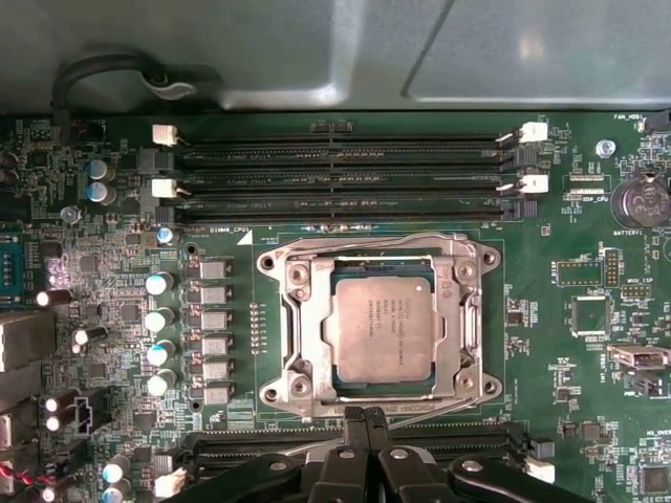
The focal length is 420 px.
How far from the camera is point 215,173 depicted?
17.2 centimetres

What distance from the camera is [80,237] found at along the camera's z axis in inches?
6.79

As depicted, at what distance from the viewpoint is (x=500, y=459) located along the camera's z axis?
0.572 feet

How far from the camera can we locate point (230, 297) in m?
0.17

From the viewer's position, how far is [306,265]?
16.9 centimetres

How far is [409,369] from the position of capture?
0.17 meters

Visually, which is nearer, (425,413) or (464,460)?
(464,460)

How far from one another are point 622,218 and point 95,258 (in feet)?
0.73

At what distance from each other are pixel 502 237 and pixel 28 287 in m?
0.20

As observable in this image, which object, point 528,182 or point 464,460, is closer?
point 464,460

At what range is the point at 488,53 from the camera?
0.13m

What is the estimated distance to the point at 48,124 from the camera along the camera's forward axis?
172mm

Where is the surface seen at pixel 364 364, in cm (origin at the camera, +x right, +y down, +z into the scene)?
(1.2, 4.3, 16.9)

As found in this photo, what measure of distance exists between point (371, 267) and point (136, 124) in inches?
4.52

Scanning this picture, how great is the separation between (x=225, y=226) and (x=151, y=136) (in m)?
0.05

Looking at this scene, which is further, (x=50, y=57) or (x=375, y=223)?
(x=375, y=223)

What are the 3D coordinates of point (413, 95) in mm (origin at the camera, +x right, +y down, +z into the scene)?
(31, -64, 164)

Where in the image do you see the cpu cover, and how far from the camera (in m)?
(380, 265), 0.174 m
